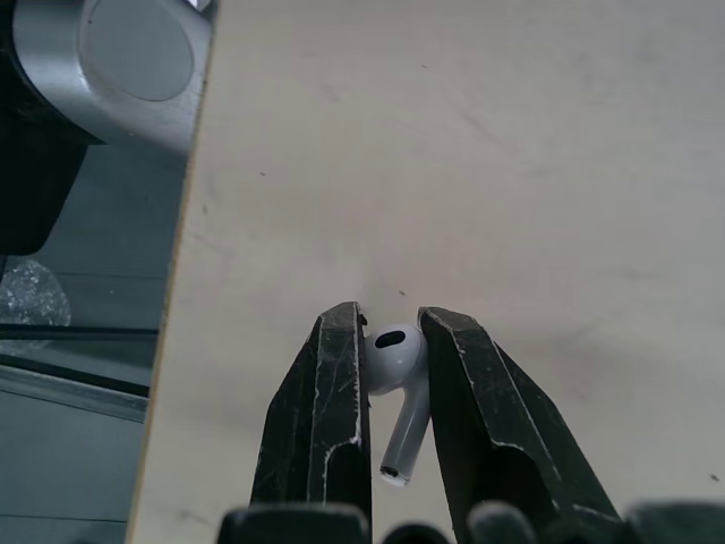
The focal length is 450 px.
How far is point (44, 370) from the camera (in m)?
0.738
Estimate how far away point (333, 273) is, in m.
0.108
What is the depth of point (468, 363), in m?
0.072
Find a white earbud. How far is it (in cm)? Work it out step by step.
Pixel: (397, 351)
Edge pixels: (395, 327), (403, 485)
Size in pixels = sqrt((403 - 395)^2 + (485 - 327)^2) = 158 px
Actual size ≈ 3.3 cm
Distance = focal length * actual size / size in pixels = 450 * 3.3 / 158 = 9.4 cm
